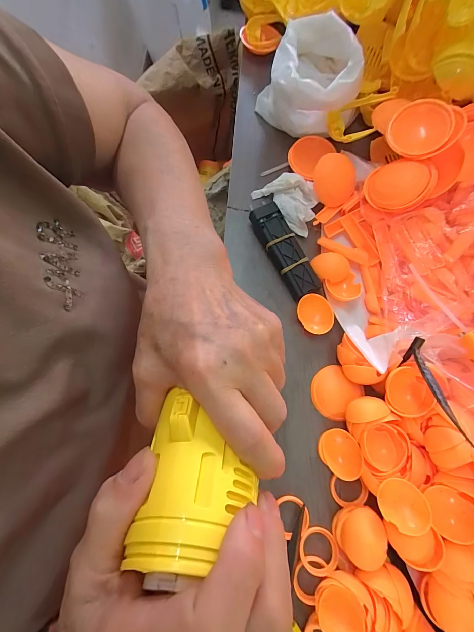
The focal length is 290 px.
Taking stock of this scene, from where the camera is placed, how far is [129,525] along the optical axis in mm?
124

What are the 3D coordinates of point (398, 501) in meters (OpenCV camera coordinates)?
(0.132, 0.151, 0.239)

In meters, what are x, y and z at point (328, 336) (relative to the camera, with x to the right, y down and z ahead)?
(0.097, 0.021, 0.312)

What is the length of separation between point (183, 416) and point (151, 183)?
6.30 inches

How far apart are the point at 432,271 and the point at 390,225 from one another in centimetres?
6.4

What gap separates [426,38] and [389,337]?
29.4cm

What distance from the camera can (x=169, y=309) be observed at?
15.6 cm

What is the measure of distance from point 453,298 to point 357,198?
150mm

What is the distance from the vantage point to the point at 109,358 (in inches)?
7.10

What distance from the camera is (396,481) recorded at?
0.242 m

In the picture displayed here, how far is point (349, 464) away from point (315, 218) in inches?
10.14

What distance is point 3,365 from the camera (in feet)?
0.451

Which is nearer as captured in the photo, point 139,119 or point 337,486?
point 139,119

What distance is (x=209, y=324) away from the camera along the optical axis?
5.76 inches

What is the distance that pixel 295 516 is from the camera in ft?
0.905

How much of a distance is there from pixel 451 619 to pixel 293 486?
140mm

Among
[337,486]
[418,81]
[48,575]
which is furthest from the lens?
[418,81]

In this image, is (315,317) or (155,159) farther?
(315,317)

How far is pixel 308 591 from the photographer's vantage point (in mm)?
261

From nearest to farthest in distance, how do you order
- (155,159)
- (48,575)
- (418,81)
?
(48,575), (155,159), (418,81)

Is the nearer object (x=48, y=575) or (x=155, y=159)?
(x=48, y=575)

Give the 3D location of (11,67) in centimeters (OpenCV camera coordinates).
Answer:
(-12.3, -13.6, 16.0)

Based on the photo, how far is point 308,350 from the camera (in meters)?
0.314
